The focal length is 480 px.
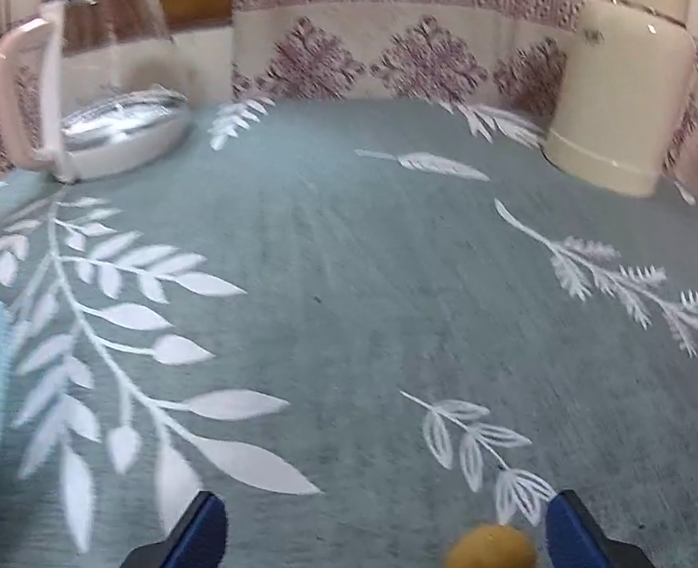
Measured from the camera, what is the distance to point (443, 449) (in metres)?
0.175

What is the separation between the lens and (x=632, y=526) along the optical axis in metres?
0.143

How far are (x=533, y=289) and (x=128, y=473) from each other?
0.227m

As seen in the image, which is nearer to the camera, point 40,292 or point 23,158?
point 40,292

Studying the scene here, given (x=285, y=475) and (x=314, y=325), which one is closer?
(x=285, y=475)

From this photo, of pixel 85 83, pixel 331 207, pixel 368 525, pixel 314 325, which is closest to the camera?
pixel 368 525

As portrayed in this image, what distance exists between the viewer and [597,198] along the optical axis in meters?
0.380

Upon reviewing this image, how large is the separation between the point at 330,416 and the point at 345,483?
0.105ft

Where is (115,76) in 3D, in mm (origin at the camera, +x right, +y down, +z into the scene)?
(-279, -261, 493)

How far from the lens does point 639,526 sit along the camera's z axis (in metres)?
0.143

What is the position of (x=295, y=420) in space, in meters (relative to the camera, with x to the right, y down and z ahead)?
(-0.022, 0.054, 0.186)

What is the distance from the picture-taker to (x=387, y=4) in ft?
1.792

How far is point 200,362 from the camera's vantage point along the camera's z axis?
8.27 inches

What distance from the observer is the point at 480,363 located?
214 millimetres

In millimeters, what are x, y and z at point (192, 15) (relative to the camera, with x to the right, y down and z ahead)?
(-211, -368, 550)

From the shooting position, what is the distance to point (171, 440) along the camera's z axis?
0.175 m

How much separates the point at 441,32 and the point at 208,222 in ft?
1.421

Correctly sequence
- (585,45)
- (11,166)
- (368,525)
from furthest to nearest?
(11,166) → (585,45) → (368,525)

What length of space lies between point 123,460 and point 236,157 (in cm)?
29.9

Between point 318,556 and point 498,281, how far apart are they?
18.3 cm

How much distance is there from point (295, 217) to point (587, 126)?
0.292 metres

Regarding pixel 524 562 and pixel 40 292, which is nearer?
pixel 524 562

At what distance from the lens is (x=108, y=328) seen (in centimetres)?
22.9
